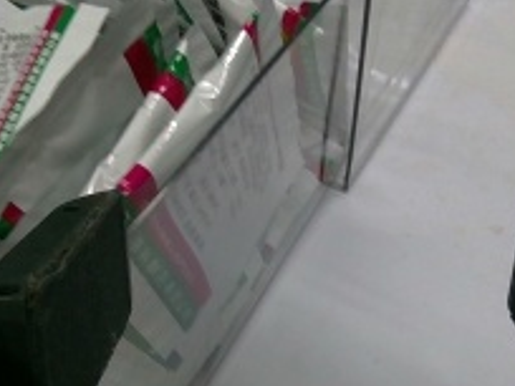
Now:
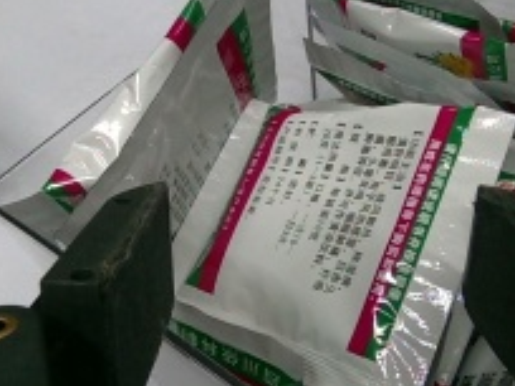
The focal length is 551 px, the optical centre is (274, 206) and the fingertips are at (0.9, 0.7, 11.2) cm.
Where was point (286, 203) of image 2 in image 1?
out of view
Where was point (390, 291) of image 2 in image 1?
out of view
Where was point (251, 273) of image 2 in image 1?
out of view
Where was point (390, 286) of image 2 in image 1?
out of view
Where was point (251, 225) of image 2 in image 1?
out of view
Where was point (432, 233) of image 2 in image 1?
[32, 98]
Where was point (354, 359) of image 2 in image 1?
out of view
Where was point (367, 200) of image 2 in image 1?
out of view
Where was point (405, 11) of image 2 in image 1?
out of view
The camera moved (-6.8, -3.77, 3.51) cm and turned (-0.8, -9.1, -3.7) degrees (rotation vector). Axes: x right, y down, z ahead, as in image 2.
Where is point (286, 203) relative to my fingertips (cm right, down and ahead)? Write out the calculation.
In image 1: out of view, so can't triangulate
Depth by eye ≈ 13.4 cm
Right of the camera = (x - centre x) * depth / focal length = (286 - 274) * 13.4 / 551 = 0.3 cm
Down from the camera = (y - centre y) * depth / focal length = (203 - 206) * 13.4 / 551 = -0.1 cm
Offset = (right, down, depth) - fingertips = (0.3, -0.1, 13.4) - (0.9, 0.7, 11.2) = (-0.6, -0.8, 2.2) cm
Between the fingers? no
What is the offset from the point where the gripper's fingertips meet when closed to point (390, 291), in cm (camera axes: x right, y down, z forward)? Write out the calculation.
In image 1: out of view, so can't triangulate
Depth by eye ≈ 10.9 cm
Right of the camera = (x - centre x) * depth / focal length = (390 - 274) * 10.9 / 551 = 2.3 cm
Down from the camera = (y - centre y) * depth / focal length = (291 - 206) * 10.9 / 551 = 1.7 cm
Offset = (right, down, depth) - fingertips = (2.3, 1.7, 10.9) - (0.9, 0.7, 11.2) = (1.4, 1.0, -0.3) cm
Between the fingers? yes
